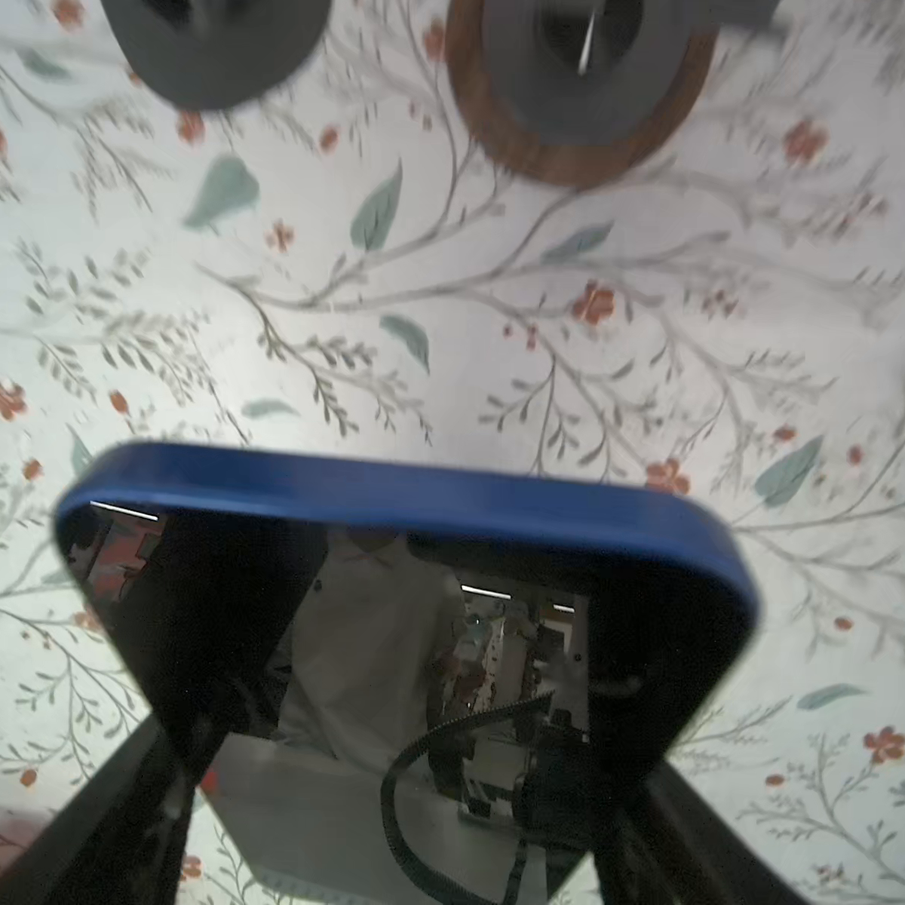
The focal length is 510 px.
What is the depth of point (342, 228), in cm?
19.7
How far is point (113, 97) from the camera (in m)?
0.191
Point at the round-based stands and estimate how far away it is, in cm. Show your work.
Location: (212, 56)
Endpoints: (124, 56), (310, 56)
Apparent size = 310 − 124 = 186 px
Real size ≈ 6.9 cm
Distance = focal length × real size ÷ apparent size = 510 × 6.9 ÷ 186 = 18.9 cm
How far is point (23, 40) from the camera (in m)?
0.188
